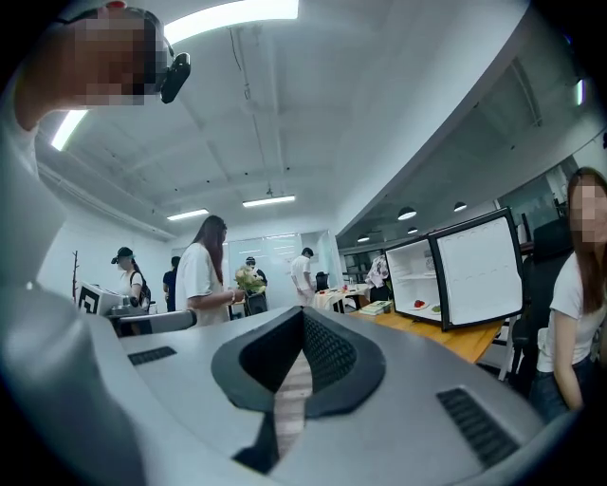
In camera coordinates, the spot at pixel (292, 140) has a depth of 2.66 m.
From the viewpoint of this photo, the fridge at pixel (416, 275) is 0.74 m away.
In the real scene, the fridge at pixel (416, 275) and the spot at pixel (269, 121) are separated by 3.08 m, point to point.
The spot at pixel (292, 140) and the spot at pixel (321, 163) are 1.01 m apart.
